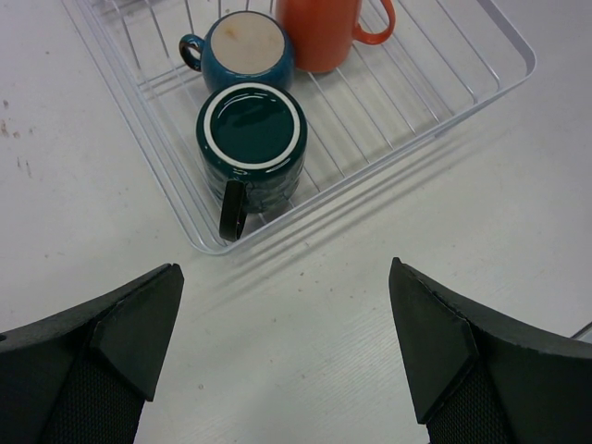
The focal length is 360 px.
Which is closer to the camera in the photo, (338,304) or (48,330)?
(48,330)

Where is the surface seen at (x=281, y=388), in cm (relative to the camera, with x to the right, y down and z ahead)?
(-1.8, 14.7, 32.4)

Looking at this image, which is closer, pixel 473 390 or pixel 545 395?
pixel 545 395

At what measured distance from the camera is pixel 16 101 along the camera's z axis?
37.0 centimetres

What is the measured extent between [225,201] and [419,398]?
191 mm

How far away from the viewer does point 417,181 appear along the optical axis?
0.38 metres

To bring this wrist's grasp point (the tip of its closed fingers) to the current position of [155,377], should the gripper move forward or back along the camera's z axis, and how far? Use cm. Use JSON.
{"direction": "back", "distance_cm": 2.5}

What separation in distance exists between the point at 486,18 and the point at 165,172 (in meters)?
0.42

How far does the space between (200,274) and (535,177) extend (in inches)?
14.45

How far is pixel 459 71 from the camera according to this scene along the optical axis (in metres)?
0.41

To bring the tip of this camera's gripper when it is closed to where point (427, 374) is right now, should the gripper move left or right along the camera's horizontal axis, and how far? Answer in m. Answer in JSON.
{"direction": "right", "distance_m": 0.044}

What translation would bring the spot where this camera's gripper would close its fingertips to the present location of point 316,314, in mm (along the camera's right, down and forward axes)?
(22, 60, 192)

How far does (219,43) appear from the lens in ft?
0.98

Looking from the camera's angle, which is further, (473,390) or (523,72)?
(523,72)

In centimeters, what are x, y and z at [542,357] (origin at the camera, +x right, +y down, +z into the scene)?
(3.6, 2.0, 5.4)

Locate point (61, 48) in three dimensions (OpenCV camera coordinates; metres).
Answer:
(-0.261, -0.191, 0.387)

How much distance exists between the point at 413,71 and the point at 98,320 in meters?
0.42

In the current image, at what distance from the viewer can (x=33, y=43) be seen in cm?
38.6

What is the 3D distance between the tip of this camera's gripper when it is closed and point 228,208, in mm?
132

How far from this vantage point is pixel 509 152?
394 mm

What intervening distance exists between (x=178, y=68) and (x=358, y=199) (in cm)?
24.0

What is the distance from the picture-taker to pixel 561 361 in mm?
50

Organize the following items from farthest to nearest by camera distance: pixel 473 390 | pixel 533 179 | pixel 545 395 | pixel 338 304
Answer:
pixel 533 179 > pixel 338 304 > pixel 473 390 > pixel 545 395

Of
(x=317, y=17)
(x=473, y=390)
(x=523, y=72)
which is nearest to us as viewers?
(x=473, y=390)

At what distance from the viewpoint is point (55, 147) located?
0.36m

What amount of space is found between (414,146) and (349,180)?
88 millimetres

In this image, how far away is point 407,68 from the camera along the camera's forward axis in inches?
16.10
